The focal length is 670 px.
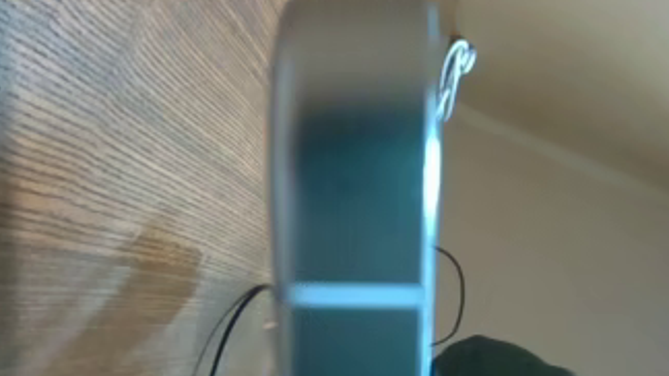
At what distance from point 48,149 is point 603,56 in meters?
0.70

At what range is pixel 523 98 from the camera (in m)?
0.99

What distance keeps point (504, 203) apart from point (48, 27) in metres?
0.97

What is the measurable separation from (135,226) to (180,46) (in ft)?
0.24

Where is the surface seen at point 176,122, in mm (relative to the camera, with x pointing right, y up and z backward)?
(-63, 25, -272)

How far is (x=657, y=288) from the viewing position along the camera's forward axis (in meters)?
1.02

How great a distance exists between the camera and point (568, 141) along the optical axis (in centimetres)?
107.3

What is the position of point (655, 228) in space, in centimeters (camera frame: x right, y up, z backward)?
(51.1, -6.4, -104.1)

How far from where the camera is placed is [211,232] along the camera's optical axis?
1.170 ft

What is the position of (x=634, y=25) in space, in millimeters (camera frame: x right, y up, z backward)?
(308, 165, -686)

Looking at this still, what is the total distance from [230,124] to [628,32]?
0.53 meters

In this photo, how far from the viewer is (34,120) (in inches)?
7.60

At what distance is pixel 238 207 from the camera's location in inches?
15.07

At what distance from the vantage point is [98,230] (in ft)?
0.81

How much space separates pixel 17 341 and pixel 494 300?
915mm

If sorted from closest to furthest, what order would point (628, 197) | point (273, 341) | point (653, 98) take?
1. point (273, 341)
2. point (653, 98)
3. point (628, 197)

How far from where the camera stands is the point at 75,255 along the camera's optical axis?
24.0 cm

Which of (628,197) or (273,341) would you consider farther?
(628,197)

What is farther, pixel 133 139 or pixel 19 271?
pixel 133 139

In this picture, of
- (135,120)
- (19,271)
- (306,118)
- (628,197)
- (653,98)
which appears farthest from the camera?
(628,197)

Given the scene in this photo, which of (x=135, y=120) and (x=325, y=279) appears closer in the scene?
(x=325, y=279)

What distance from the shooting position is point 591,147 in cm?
105.4

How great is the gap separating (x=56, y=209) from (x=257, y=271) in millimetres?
257
